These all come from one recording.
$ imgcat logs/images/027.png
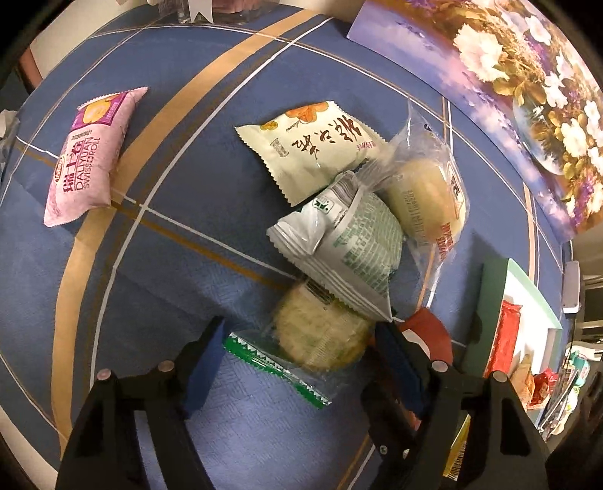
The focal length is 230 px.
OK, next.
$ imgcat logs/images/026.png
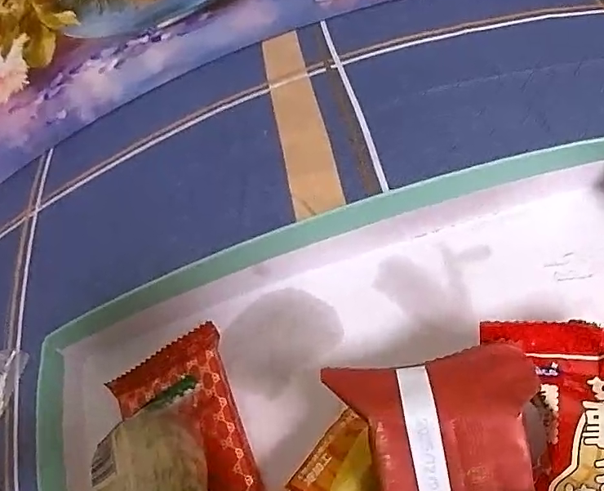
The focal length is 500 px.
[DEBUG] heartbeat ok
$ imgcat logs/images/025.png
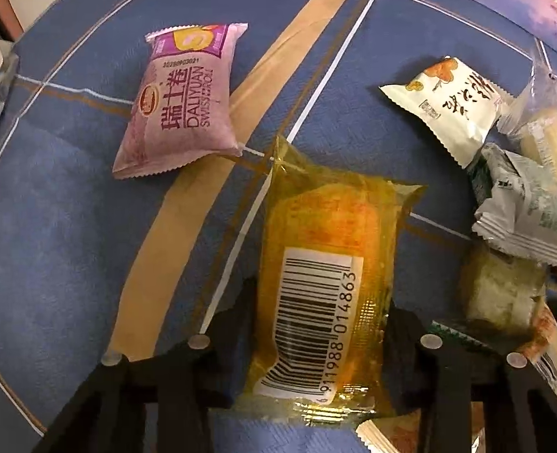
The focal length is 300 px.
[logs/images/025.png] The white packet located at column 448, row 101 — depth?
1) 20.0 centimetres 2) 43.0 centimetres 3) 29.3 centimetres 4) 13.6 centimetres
4
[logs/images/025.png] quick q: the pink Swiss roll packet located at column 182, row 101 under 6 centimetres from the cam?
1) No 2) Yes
1
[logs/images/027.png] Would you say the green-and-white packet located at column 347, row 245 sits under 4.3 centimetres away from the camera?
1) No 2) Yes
1
